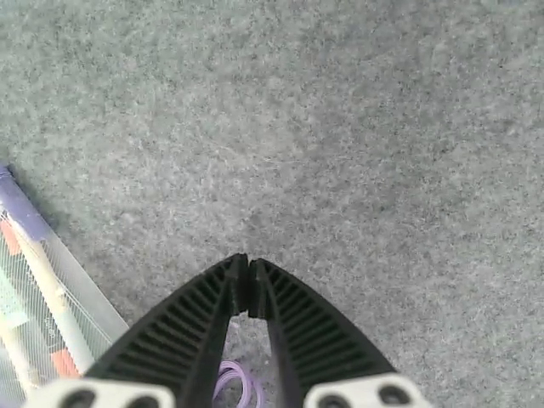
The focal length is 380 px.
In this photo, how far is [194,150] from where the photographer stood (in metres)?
0.267

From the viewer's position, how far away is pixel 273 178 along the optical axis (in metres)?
0.267

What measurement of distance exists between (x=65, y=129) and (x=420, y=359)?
0.984 ft

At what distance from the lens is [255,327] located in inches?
10.96

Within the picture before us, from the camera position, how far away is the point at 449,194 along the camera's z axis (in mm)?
264

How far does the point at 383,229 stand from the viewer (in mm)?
268

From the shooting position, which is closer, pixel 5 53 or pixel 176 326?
pixel 176 326

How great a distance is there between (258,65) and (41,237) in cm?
19.8

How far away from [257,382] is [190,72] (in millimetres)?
227

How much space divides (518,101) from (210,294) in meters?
0.250

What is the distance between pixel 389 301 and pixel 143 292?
0.583 ft

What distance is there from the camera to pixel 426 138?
26.0cm

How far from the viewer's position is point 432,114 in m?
0.258

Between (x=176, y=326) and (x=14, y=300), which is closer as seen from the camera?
(x=176, y=326)

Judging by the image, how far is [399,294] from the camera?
0.273 meters

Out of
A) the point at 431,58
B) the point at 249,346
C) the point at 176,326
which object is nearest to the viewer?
the point at 176,326

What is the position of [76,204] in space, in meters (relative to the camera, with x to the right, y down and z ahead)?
(-0.145, 0.000, 0.275)

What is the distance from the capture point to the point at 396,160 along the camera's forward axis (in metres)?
0.263

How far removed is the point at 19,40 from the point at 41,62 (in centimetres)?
2.2

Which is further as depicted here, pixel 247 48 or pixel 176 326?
pixel 247 48

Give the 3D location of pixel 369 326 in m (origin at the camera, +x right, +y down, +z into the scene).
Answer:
(0.064, 0.088, 0.276)

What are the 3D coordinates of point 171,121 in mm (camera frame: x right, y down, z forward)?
(-76, -58, 266)

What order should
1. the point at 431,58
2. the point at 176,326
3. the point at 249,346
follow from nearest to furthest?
the point at 176,326
the point at 431,58
the point at 249,346
